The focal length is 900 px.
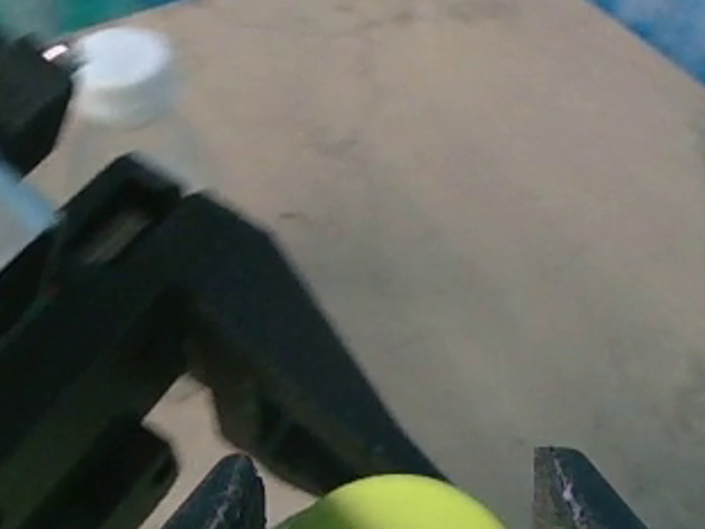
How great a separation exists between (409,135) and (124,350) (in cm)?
48.2

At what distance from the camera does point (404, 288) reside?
52.8 centimetres

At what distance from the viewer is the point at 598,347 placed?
505 mm

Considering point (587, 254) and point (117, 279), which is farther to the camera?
point (587, 254)

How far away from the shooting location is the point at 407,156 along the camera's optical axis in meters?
0.601

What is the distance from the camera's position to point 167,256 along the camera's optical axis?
0.155 meters

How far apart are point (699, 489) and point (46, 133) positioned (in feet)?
1.379

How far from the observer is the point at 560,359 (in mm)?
498

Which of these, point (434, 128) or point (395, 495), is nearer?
point (395, 495)

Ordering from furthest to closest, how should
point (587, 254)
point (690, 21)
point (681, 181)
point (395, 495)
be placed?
1. point (690, 21)
2. point (681, 181)
3. point (587, 254)
4. point (395, 495)

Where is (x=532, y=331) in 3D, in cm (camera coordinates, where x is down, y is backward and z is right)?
(3.8, -51.1, 10.3)

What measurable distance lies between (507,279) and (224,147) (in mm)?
210

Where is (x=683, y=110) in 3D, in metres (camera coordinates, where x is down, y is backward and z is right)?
(-0.114, -0.644, 0.245)

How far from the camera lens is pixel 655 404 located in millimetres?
482

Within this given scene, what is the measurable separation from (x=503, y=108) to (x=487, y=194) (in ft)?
0.301

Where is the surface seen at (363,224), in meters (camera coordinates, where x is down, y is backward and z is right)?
(-0.025, -0.561, 0.007)

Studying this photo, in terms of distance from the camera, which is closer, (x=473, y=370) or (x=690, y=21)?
(x=473, y=370)

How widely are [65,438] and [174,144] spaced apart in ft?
0.786

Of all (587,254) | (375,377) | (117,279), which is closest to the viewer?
(117,279)

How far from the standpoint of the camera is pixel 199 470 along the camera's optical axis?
450 millimetres

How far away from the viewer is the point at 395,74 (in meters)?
0.659

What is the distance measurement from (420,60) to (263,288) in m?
0.545

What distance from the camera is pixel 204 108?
628 millimetres
